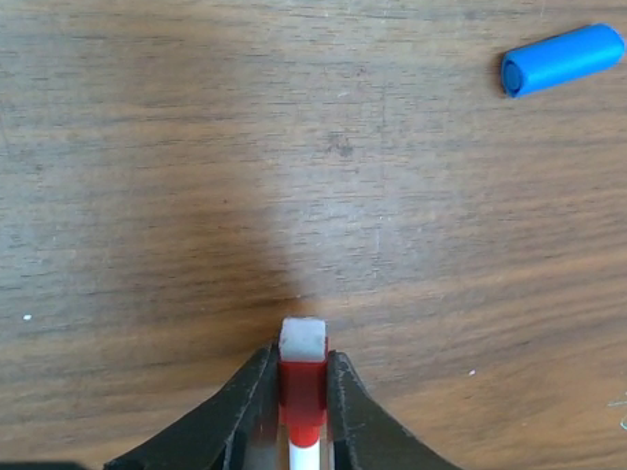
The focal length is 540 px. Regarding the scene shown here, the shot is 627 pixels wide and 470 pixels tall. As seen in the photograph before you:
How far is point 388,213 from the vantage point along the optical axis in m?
0.156

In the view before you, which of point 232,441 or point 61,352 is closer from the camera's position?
point 232,441

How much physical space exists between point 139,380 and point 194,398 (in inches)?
0.68

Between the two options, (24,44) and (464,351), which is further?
(464,351)

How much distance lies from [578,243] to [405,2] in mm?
96

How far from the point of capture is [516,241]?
0.554 ft

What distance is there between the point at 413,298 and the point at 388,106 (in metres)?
0.059

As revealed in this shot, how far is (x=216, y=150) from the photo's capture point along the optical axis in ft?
0.459

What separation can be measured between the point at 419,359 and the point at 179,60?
11.5 centimetres

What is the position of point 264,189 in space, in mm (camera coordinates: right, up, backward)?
(-13, 12, -146)

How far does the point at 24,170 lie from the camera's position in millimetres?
131

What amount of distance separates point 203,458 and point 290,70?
0.318 feet

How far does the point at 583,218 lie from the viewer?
17.2 centimetres

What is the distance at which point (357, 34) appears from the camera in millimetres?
139

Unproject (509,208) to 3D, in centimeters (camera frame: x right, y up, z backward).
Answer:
(6.1, 0.8, -16.5)

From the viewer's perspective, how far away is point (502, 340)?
7.10 inches

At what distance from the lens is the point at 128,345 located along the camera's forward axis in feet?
0.495

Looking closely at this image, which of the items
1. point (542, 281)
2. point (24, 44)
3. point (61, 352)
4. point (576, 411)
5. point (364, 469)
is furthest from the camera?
point (576, 411)

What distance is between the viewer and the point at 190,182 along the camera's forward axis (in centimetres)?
14.1

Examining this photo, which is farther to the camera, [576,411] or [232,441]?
[576,411]

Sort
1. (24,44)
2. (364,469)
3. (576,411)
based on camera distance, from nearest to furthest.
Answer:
(364,469) < (24,44) < (576,411)

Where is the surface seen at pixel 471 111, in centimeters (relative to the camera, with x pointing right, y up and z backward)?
(4.5, 3.5, -15.2)
